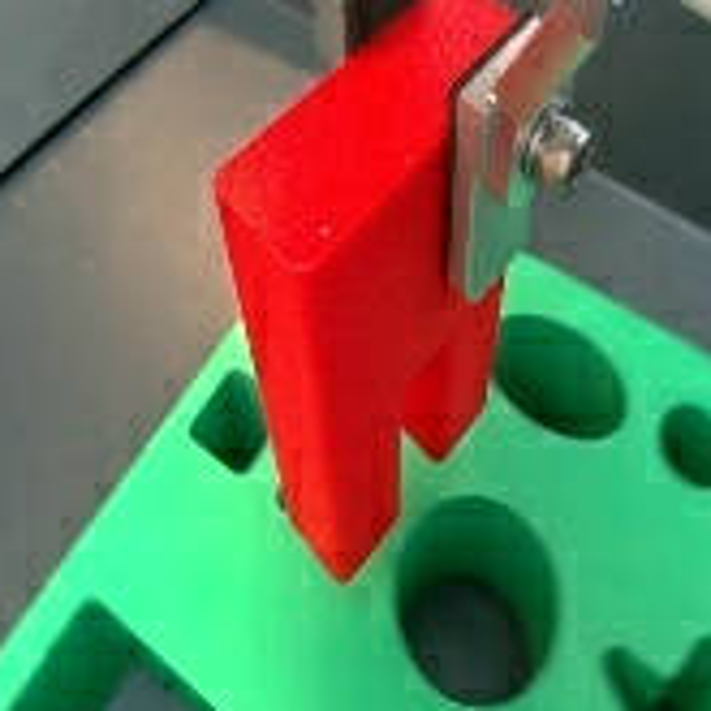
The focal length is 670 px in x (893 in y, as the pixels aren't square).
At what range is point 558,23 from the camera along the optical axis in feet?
0.35

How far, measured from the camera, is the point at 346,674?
0.20 meters

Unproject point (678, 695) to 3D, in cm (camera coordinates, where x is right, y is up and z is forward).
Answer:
(11.2, -8.8, 22.6)

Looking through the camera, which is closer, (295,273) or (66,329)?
(295,273)

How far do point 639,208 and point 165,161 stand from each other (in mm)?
262

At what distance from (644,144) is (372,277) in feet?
0.89

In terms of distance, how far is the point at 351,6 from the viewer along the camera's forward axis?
126 millimetres

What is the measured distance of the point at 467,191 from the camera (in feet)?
0.40

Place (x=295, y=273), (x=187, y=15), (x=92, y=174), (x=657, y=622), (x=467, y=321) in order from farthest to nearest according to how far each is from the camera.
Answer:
(x=187, y=15), (x=92, y=174), (x=657, y=622), (x=467, y=321), (x=295, y=273)

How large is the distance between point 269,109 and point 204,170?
0.05 meters

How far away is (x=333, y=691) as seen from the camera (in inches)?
7.86

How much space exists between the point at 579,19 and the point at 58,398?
274mm

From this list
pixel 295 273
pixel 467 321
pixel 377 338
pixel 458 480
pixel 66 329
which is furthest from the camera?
pixel 66 329

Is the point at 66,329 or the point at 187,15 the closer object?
the point at 66,329

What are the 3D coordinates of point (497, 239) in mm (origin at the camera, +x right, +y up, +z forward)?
(29, 18, 134)

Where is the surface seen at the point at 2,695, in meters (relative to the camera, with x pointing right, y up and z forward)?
(-0.104, -0.075, 0.204)

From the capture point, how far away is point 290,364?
131 mm

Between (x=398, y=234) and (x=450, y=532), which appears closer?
(x=398, y=234)

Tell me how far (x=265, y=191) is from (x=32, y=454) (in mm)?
225

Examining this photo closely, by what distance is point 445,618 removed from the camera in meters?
0.26

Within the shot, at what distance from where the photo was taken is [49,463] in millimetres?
297

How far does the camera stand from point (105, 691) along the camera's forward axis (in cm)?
24.4

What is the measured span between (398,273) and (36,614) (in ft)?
0.51
